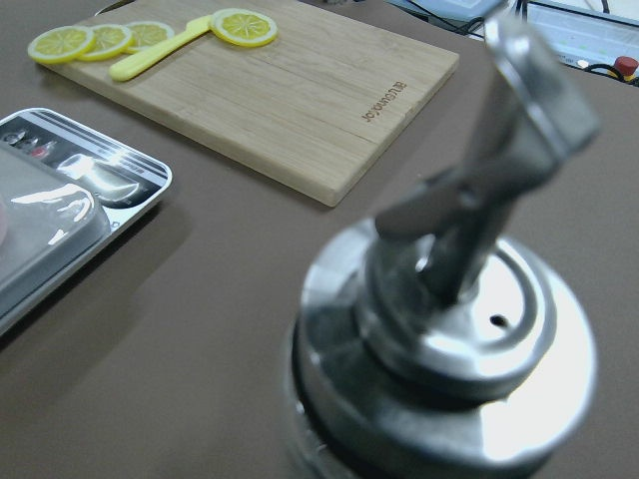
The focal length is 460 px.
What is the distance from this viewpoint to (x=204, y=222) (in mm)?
309

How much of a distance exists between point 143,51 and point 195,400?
31.4 centimetres

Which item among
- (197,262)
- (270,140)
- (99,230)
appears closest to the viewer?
(99,230)

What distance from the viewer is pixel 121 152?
318mm

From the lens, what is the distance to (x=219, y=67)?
1.336ft

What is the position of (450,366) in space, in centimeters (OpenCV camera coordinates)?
(2.5, 2.4, 8.7)

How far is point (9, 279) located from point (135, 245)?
0.251 ft

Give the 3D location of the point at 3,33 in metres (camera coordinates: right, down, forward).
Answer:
(-0.314, -0.203, 0.453)

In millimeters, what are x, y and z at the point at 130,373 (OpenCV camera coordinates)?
(-98, 70, 238)

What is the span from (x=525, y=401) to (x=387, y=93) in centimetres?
34.6

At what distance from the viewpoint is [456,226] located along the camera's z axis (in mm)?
78

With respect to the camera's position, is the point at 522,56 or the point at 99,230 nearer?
the point at 522,56

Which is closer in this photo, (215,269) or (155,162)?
(215,269)

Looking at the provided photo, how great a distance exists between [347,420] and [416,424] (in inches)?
0.62

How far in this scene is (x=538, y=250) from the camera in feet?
1.014

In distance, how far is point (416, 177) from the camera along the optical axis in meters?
0.351

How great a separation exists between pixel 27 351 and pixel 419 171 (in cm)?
28.0

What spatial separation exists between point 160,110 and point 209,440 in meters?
0.257

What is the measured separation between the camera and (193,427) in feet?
0.728

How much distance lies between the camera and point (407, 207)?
0.084 metres

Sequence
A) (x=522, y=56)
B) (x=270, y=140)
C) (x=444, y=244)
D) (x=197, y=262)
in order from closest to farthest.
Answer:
(x=522, y=56)
(x=444, y=244)
(x=197, y=262)
(x=270, y=140)

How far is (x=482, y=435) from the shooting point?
0.087 m

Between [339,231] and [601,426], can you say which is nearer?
[601,426]
